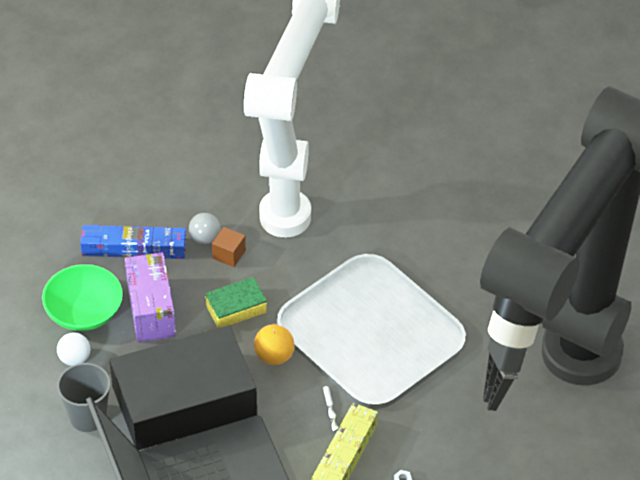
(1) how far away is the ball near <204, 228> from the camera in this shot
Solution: It's 442 centimeters away.
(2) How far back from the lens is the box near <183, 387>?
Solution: I'd say 416 centimeters.
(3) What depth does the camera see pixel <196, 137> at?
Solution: It's 463 centimeters away.
